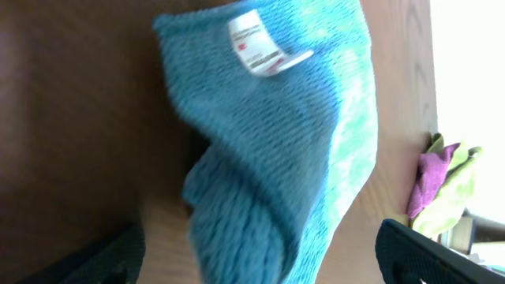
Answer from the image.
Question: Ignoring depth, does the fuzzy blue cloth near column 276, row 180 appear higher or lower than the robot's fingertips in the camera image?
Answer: In the camera image, the fuzzy blue cloth near column 276, row 180 appears higher than the robot's fingertips.

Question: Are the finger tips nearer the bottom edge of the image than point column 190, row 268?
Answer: No.

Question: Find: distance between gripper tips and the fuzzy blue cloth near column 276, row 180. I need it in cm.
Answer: 3.0 centimetres in a straight line.

